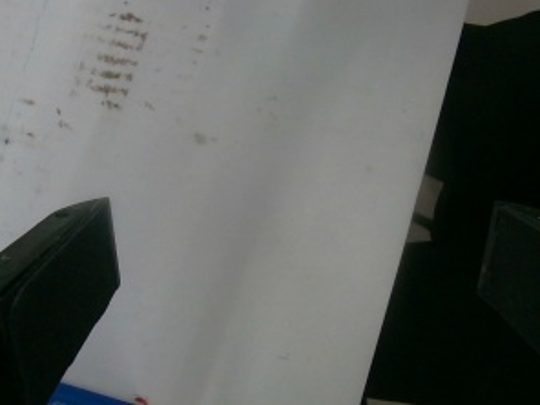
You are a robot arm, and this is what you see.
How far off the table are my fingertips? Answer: 17.0 cm
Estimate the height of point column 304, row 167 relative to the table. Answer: 0.0 cm
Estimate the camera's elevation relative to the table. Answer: 28.3 cm
